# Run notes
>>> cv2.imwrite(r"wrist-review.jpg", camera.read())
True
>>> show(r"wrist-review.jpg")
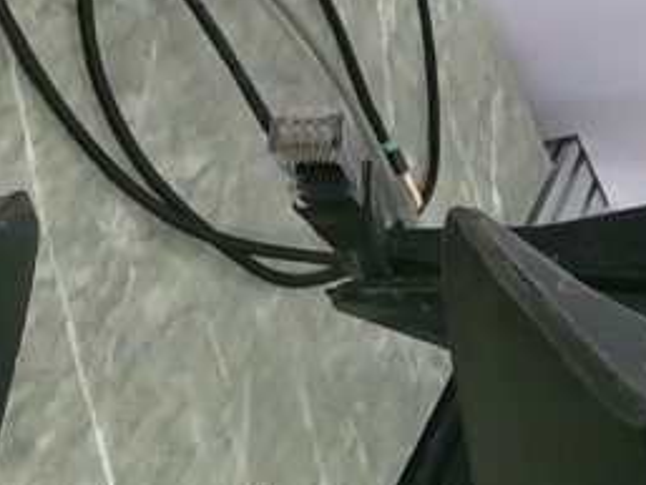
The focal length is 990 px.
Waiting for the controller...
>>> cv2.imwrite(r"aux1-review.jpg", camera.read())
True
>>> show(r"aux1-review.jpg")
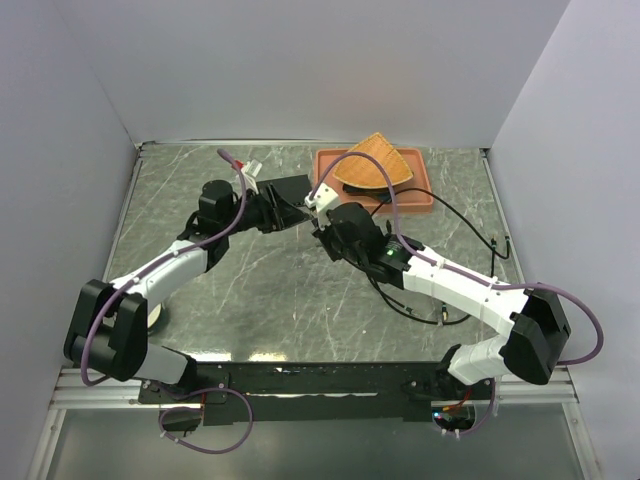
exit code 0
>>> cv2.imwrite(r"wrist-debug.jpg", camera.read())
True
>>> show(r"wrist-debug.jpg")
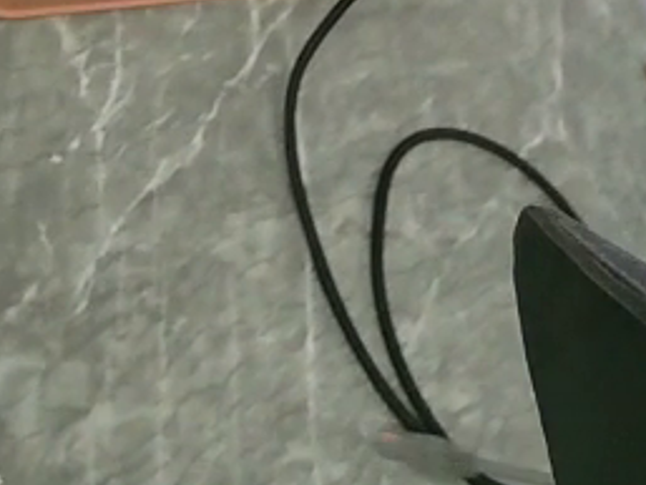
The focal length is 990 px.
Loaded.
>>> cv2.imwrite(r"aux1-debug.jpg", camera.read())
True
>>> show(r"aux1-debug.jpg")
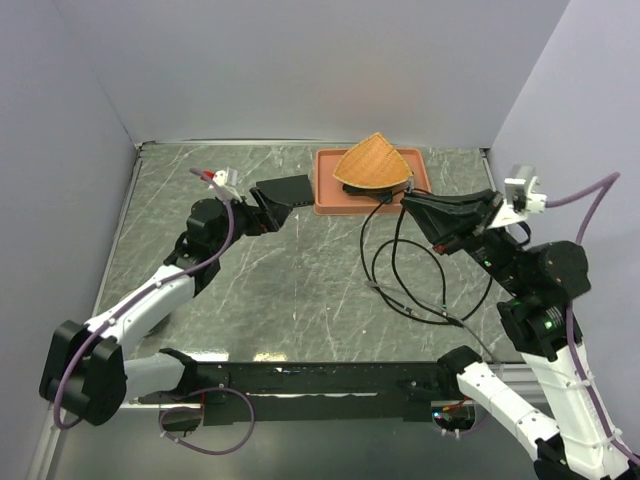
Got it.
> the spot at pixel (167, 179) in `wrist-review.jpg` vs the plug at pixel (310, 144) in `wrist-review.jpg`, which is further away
spot at pixel (167, 179) in `wrist-review.jpg`
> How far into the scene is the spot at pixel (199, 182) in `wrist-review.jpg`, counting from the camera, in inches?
17.7
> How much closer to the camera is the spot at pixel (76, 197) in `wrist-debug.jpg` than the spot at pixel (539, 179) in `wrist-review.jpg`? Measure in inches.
14.9
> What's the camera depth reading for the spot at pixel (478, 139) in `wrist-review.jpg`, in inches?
27.1
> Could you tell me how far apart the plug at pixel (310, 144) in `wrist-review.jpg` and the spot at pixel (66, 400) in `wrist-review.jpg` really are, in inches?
10.1
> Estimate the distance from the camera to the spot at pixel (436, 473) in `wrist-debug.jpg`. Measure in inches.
18.4
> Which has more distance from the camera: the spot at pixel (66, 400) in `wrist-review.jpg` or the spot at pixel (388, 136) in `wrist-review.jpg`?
spot at pixel (388, 136) in `wrist-review.jpg`
